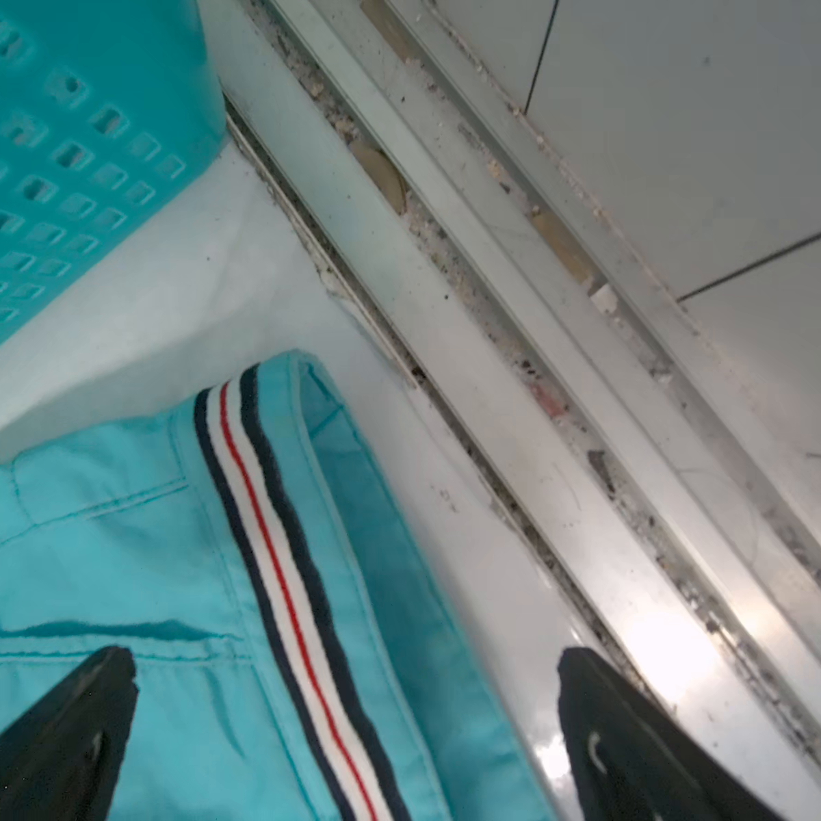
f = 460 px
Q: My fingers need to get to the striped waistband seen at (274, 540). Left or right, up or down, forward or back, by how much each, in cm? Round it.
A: left by 2 cm, then up by 1 cm, then forward by 2 cm
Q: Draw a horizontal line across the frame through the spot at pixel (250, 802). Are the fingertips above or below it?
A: above
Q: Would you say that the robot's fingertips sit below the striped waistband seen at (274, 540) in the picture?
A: yes
